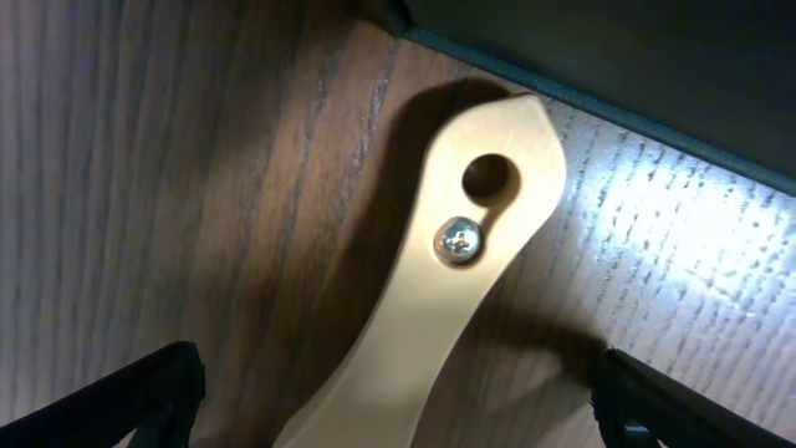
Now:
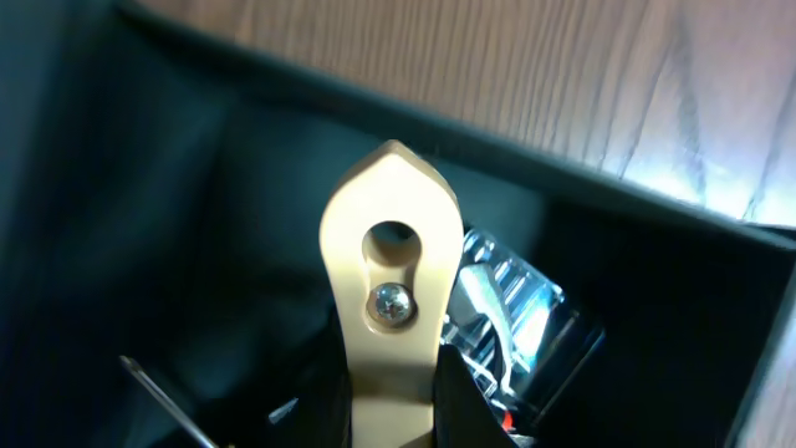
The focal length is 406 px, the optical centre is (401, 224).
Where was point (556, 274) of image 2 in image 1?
out of view
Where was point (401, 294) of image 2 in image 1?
moved
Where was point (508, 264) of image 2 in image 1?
out of view
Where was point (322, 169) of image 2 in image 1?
out of view
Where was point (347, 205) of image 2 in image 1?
moved
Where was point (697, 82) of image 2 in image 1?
out of view
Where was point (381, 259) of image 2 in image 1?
moved
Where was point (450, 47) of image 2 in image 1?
out of view
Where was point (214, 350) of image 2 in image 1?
out of view
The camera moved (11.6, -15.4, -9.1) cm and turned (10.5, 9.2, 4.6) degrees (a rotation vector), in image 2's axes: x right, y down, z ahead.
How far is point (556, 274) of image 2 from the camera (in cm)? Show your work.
Same point in image 1: out of view, so can't triangulate
Estimated depth ≈ 17.7 cm
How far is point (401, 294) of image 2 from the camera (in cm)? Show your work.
Same point in image 1: it moved, so can't triangulate
Estimated depth ≈ 8.0 cm
